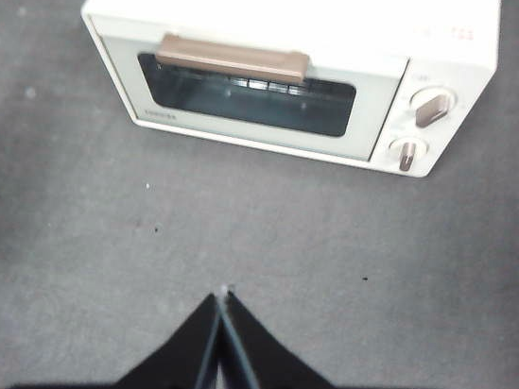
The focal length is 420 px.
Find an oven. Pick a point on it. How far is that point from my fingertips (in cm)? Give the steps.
Where the fingertips would meet: pixel (223, 302), depth ≈ 13.4 cm
Oven: pixel (292, 71), depth ≈ 35.8 cm
Ahead = object depth − fingertip depth = 35.8 − 13.4 = 22.4 cm
Right of the fingertips ≈ 5.8 cm
Down from the fingertips ≈ -15.1 cm
Straight-line distance = √(ahead² + right² + down²) = √(22.4² + 5.8² + (-15.1)²) = 27.6 cm
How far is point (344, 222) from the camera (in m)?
0.503
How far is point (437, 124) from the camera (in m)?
0.398
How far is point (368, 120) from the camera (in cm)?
42.7
